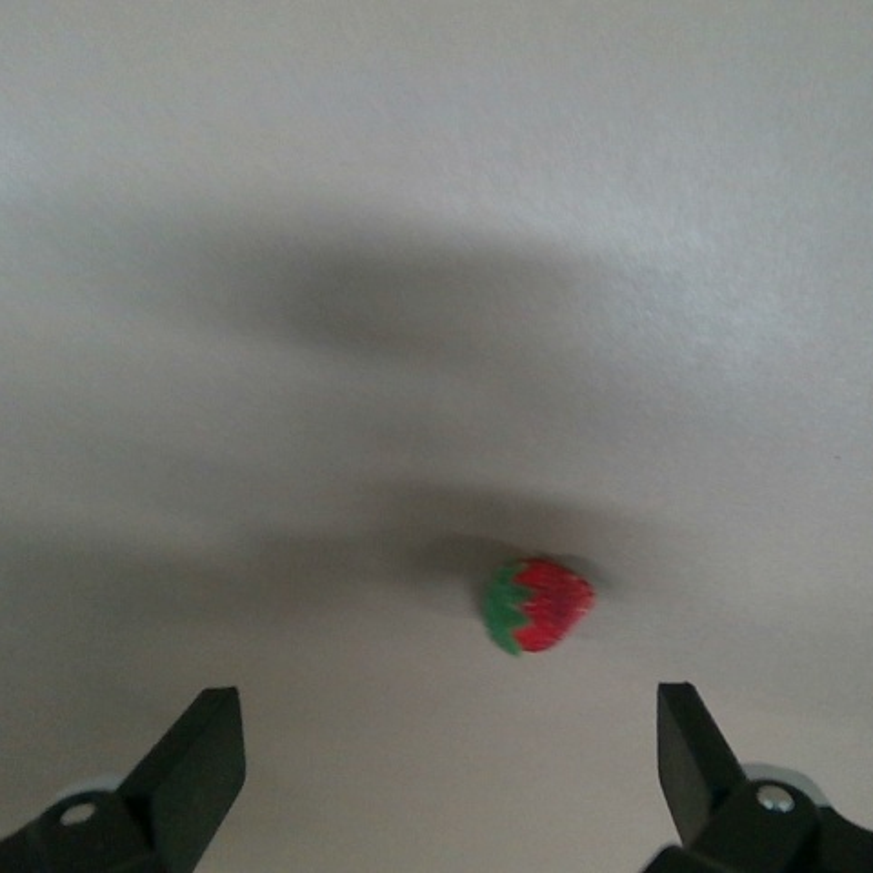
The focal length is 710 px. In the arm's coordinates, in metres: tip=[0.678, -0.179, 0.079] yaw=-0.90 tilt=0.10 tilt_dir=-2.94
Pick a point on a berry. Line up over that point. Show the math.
Berry: pixel (539, 608)
Going straight down, the gripper lands at: (473, 565)
Gap right in the image: about 0.022 m
Gap up in the image: about -0.005 m
Image right, in the arm's axes = (cos(yaw), sin(yaw)) = (cos(-0.90), sin(-0.90)) = (0.622, -0.783)
Image up, in the arm's axes = (-sin(yaw), cos(yaw)) = (0.783, 0.622)
Move = gap right * image right + gap up * image up = 0.022 * (0.622, -0.783) + (-0.005) * (0.783, 0.622) = (0.010, -0.020) m
Goal = tip + move = (0.678, -0.179) + (0.010, -0.020) = (0.688, -0.199) m
Length of the move = sqrt(0.010^2 + (-0.020)^2) = 0.022 m
Lined up already (within 0.02 m)? 0.022 >= 0.02, so no
